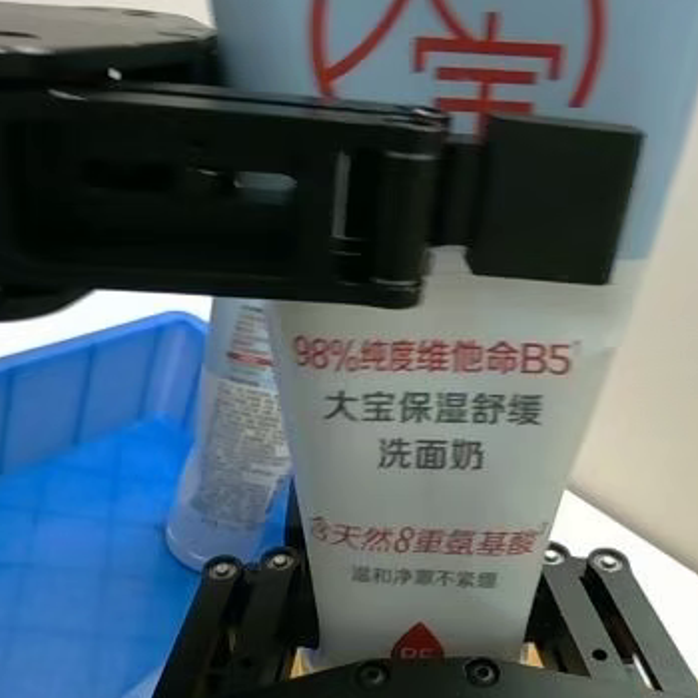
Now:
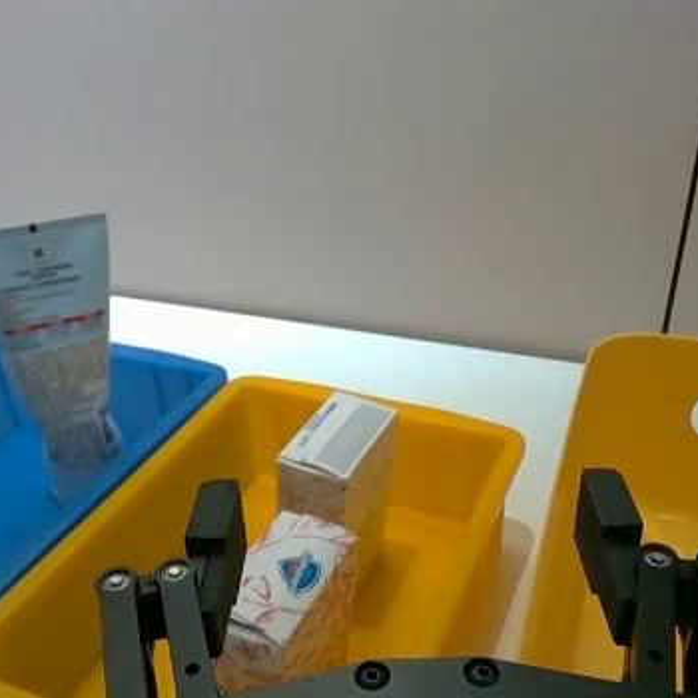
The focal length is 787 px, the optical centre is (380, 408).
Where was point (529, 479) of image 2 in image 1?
out of view
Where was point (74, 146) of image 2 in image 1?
hidden
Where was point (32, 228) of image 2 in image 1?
hidden
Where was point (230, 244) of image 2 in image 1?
hidden
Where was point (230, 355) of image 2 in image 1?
hidden
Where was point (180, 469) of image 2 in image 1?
hidden
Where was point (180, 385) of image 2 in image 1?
hidden
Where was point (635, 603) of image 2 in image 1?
on the gripper
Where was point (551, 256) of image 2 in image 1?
out of view
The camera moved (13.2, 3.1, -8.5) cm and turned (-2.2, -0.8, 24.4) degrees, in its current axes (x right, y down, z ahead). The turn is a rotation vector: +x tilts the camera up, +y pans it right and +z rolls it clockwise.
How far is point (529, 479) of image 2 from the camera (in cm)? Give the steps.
Match in image 1: out of view, so can't triangulate
Depth by eye: about 50.3 cm
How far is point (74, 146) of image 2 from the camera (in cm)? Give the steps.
Match in image 1: hidden, so can't triangulate
Depth by eye: about 65.6 cm
